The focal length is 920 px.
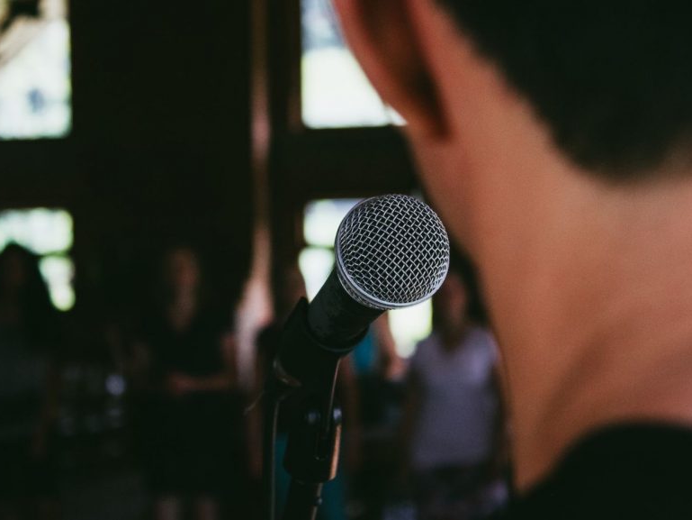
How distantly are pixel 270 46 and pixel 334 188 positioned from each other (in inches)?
67.4

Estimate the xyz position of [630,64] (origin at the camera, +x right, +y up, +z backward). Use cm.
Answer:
(12, 8, -41)

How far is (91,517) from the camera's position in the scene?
5.99 m

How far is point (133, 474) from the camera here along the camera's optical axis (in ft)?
25.7

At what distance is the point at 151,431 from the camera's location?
144 inches

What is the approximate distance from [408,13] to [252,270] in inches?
297

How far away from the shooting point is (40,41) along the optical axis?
10513 mm

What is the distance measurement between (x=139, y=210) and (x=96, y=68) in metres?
1.41

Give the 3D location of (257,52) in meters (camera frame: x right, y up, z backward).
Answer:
(-0.82, 1.93, -8.58)

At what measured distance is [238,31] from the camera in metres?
8.18

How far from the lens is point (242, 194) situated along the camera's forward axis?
8.20 metres

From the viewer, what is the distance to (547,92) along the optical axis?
16.9 inches

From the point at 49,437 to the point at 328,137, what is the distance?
240 inches

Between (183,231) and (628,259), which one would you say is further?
(183,231)

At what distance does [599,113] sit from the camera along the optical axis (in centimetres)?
41

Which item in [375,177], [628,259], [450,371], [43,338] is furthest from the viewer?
[375,177]

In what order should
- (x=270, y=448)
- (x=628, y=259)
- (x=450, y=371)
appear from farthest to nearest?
(x=450, y=371) → (x=270, y=448) → (x=628, y=259)

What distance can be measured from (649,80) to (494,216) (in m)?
0.11

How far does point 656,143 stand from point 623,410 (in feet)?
0.38

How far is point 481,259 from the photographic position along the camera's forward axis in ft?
1.64

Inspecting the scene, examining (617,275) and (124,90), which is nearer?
(617,275)

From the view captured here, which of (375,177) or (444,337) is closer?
(444,337)

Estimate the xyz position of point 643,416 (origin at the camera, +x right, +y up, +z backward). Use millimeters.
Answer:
(124, -65, -392)
